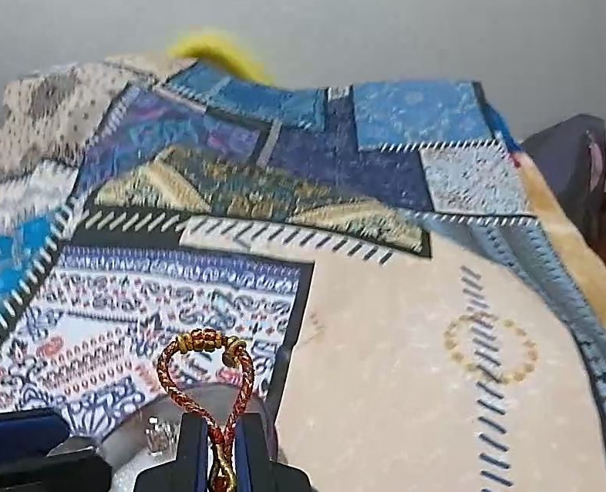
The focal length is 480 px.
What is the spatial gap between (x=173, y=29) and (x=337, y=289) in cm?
130.2

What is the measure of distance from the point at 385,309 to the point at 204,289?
4.11 inches

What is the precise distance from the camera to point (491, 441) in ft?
0.613

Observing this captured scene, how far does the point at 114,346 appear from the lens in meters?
0.239

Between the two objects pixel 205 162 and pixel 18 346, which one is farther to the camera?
pixel 205 162

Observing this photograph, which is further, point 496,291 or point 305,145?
point 305,145

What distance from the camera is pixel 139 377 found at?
22.3 cm

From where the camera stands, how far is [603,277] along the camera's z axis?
43.1 centimetres

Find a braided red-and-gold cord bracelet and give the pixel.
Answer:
(206, 377)

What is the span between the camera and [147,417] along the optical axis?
0.172 metres

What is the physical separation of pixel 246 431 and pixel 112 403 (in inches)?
5.10

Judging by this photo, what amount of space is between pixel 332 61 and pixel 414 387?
1.291 meters

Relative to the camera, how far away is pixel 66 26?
4.234 ft

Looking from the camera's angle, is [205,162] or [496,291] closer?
[496,291]

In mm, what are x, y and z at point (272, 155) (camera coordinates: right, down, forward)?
(-38, -120, 624)

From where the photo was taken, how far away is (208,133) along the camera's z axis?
60.0 cm

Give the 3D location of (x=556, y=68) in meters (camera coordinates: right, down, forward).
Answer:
(0.813, -0.570, 1.275)

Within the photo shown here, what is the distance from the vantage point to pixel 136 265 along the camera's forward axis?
283 mm
